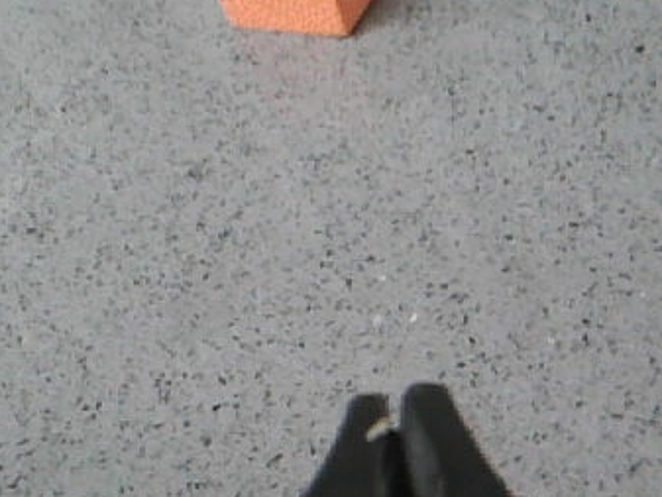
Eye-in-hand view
The segment joining the surface at <272, 199> and the surface at <336, 118> has a length of 4.2 cm.
The segment joining the surface at <497, 494> and the surface at <173, 46> has a length of 35.9 cm.
The segment joining the surface at <568, 279> and the surface at <543, 61> has a length of 9.9 cm.
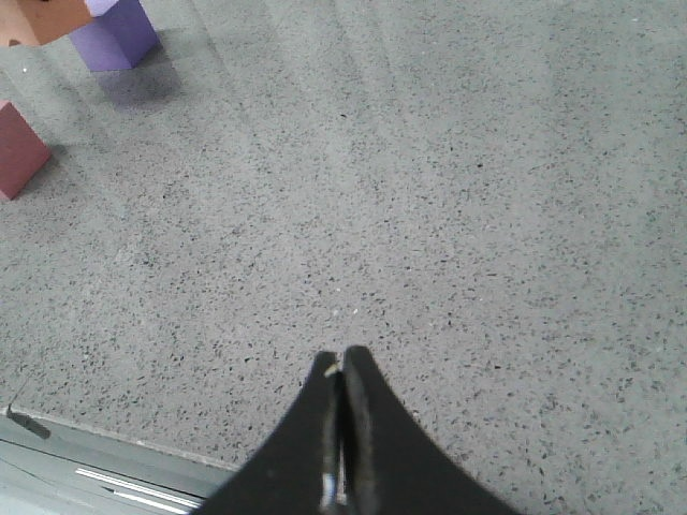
The segment joining the surface at <230, 458> and the surface at <233, 376> has a length of 4.4 cm.
The segment joining the surface at <238, 208> and the surface at <196, 440> has a length of 16.6 cm.
The segment joining the surface at <185, 346> and the surface at <604, 376> has a length of 21.8 cm.
